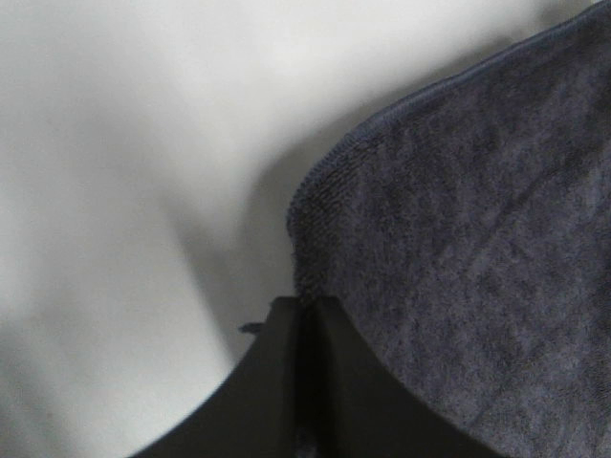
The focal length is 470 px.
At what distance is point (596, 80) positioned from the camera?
0.230 metres

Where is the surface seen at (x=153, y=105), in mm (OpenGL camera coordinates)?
(-55, 45, -169)

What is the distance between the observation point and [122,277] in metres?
0.168

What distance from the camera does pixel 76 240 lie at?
0.528ft

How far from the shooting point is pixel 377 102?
211mm

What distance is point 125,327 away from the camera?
169 mm

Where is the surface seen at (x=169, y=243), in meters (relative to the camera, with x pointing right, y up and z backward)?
(-0.050, -0.005, -0.174)

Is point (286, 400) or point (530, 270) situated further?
point (530, 270)

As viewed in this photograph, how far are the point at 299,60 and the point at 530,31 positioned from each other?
141mm

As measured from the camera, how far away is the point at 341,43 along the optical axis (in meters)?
0.201

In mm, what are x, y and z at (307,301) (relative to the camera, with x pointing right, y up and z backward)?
(0, -18, -116)

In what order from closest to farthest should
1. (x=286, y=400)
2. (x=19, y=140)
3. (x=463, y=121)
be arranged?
1. (x=286, y=400)
2. (x=19, y=140)
3. (x=463, y=121)

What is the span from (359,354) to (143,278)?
0.348 feet

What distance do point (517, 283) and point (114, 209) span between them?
0.170 meters

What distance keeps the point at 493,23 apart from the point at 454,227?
116 millimetres

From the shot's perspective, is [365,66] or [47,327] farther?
[365,66]

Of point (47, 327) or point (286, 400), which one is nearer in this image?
point (286, 400)

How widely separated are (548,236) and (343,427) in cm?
18.6

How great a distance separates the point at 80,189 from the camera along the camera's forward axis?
161mm

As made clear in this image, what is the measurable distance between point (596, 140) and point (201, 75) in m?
0.187

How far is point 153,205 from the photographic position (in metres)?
0.171

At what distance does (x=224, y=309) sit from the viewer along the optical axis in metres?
0.184

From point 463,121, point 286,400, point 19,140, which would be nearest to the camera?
point 286,400
